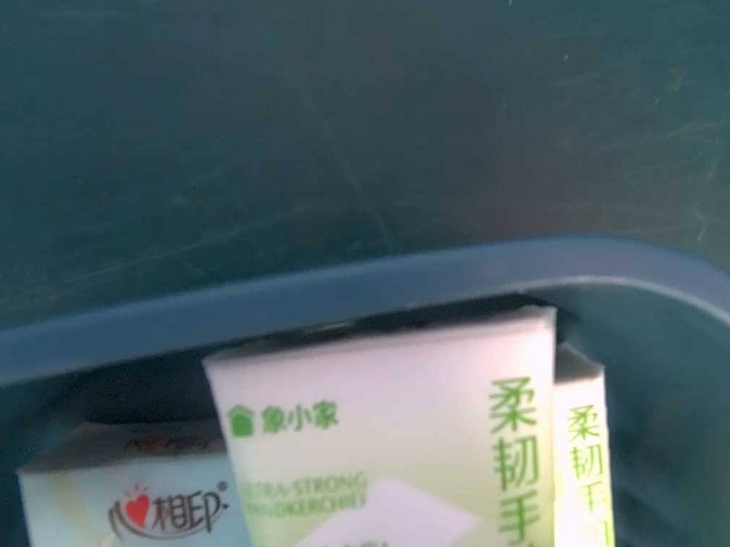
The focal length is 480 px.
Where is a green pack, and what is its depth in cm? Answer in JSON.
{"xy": [383, 454], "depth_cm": 7.3}
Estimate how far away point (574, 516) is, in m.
0.108
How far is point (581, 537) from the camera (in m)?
0.110
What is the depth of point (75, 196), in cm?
10.9
